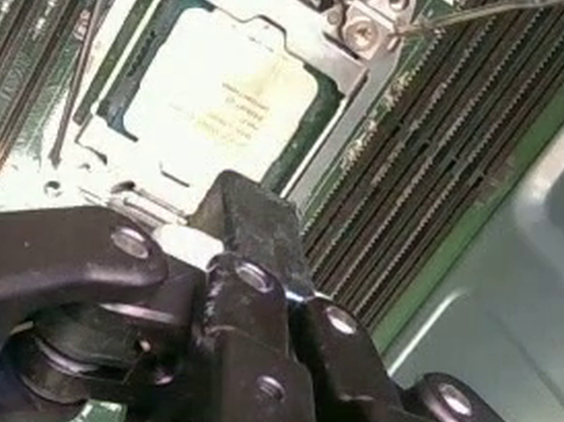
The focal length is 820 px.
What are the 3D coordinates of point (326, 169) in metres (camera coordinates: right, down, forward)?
(0.012, -0.012, 0.243)

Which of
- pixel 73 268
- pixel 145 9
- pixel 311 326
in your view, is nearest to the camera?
pixel 73 268

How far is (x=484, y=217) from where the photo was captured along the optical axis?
261mm

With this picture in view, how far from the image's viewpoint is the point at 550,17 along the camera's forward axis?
0.237 meters

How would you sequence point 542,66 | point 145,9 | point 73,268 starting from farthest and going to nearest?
point 542,66 > point 145,9 > point 73,268

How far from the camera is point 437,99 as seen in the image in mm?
243

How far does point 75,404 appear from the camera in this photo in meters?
0.110

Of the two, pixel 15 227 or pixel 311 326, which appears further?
pixel 311 326

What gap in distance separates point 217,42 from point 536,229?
106 mm

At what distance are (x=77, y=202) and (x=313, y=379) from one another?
0.460 ft

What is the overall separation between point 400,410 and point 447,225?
0.504 feet

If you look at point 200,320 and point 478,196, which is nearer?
point 200,320

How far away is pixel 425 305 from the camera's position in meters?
0.267

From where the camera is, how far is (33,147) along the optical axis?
0.230 m

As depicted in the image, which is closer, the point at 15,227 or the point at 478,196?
the point at 15,227

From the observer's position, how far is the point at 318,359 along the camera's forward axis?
0.121m

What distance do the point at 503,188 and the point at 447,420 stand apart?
148mm

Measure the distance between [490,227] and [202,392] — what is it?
18.2 centimetres

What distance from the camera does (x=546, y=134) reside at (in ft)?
0.828

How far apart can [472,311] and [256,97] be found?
0.296 feet

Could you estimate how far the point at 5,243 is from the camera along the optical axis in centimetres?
9.9

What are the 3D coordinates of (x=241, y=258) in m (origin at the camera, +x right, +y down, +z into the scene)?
(-0.007, 0.008, 0.137)

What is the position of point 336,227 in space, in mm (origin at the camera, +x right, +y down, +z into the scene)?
(16, 5, 251)
